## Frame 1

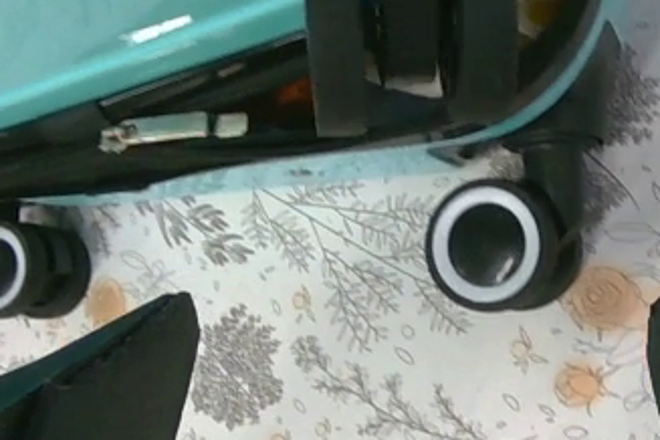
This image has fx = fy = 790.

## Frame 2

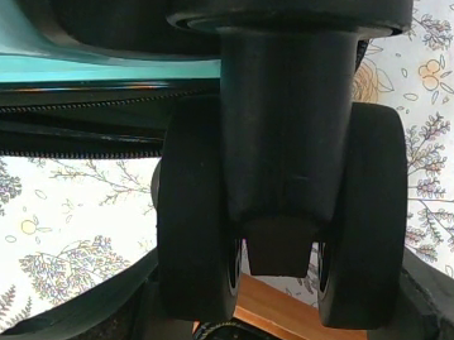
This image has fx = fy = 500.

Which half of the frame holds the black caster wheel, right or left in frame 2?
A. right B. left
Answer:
A
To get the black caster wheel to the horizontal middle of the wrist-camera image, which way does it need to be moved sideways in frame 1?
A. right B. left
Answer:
B
